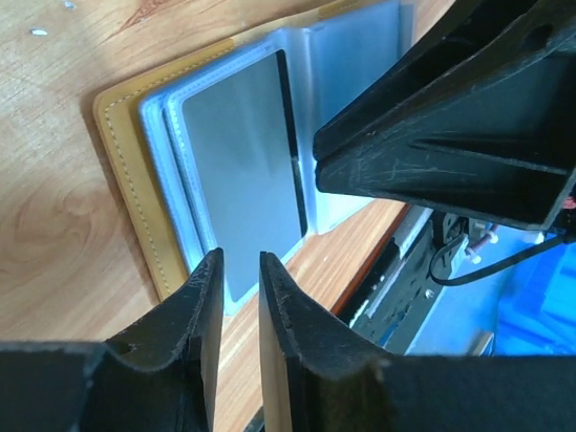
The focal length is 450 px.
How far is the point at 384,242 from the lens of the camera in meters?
0.329

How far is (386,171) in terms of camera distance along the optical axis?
165 millimetres

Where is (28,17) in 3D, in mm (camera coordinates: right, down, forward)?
(-63, -49, 104)

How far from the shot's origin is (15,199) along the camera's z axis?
0.114 metres

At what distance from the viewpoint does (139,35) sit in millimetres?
129

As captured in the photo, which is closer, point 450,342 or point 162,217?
point 162,217

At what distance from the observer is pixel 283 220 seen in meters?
0.194

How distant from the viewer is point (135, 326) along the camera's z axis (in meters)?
0.085

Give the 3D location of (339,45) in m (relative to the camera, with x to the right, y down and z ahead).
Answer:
(0.020, -0.067, 0.180)

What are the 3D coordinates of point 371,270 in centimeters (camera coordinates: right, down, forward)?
(5.9, 3.8, 33.2)

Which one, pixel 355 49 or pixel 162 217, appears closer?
pixel 162 217

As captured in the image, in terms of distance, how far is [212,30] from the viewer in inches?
5.89

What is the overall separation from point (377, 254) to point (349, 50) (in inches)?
6.85

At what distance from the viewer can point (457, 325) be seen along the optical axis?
54.8 centimetres

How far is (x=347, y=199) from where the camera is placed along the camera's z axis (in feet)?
0.723

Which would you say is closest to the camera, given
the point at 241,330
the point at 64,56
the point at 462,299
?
the point at 64,56

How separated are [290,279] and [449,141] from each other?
0.255 ft

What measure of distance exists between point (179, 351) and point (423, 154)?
119 millimetres

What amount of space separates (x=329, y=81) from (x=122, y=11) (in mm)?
87

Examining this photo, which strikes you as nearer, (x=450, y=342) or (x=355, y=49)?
(x=355, y=49)

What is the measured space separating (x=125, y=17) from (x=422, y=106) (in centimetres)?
9.5

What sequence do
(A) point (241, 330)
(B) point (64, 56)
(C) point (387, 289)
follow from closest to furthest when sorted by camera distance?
(B) point (64, 56), (A) point (241, 330), (C) point (387, 289)

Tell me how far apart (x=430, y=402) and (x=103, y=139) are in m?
0.119
